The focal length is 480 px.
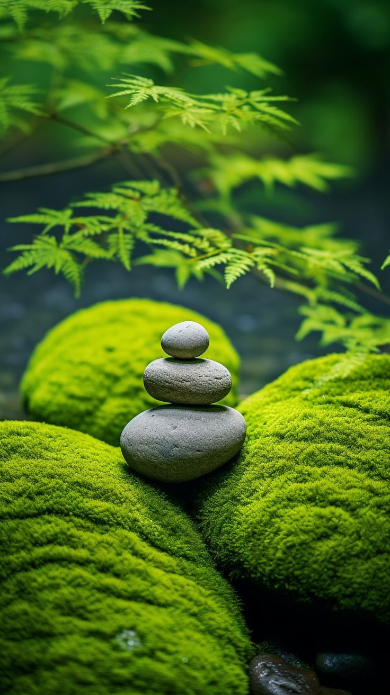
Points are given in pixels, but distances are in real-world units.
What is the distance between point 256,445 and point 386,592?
2.94 feet

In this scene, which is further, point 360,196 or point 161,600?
point 360,196

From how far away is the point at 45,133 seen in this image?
327 inches

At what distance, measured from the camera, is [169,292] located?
8.47 m

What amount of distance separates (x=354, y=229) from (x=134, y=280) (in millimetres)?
4280

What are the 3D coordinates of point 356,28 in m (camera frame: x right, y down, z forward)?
(2.27, -4.48, 6.75)

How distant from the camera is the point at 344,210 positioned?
941cm

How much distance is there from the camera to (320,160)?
25.2 ft

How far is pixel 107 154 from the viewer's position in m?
3.62

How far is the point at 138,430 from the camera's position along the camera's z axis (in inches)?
94.6

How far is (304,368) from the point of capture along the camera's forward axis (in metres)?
2.95

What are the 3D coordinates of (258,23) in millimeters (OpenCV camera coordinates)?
(903, -4630, 6844)

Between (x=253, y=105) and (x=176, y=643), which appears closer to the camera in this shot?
(x=176, y=643)

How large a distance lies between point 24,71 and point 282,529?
730 centimetres

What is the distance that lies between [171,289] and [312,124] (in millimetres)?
3510

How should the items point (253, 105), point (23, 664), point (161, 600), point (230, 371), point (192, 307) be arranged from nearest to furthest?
point (23, 664) → point (161, 600) → point (253, 105) → point (230, 371) → point (192, 307)

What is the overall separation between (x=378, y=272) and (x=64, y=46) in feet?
19.2

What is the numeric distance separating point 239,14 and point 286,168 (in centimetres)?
456

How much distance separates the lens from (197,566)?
2.11m

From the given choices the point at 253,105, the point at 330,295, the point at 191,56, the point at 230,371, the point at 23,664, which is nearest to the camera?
the point at 23,664

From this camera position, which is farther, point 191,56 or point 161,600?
point 191,56

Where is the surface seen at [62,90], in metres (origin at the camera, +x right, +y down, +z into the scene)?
(-1.07, -2.07, 3.86)

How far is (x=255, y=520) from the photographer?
214 centimetres
